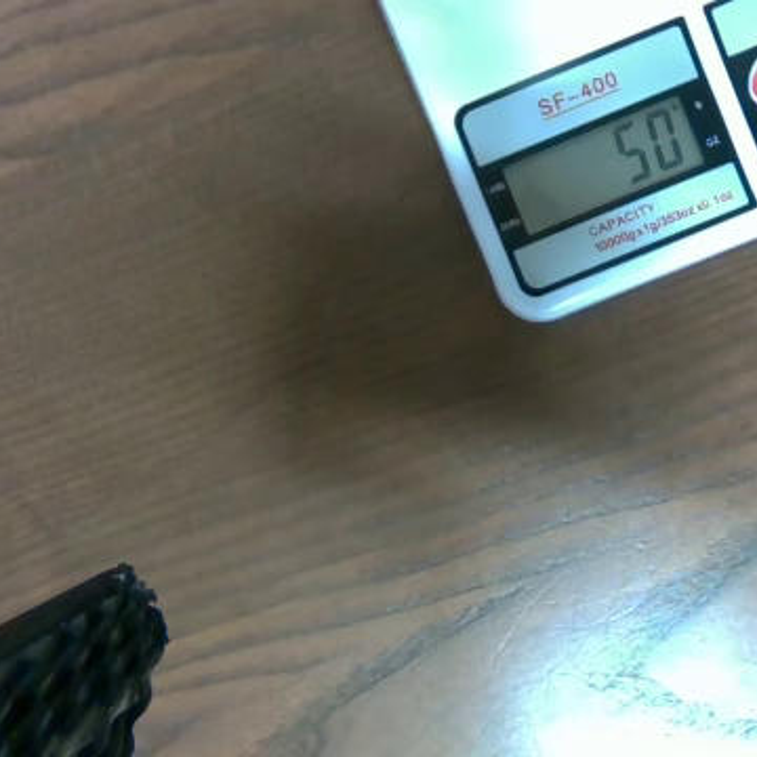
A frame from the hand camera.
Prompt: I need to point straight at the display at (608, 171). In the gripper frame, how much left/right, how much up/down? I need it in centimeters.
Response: right by 3.7; up by 4.2

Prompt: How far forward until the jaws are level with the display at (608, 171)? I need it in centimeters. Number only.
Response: 11.9

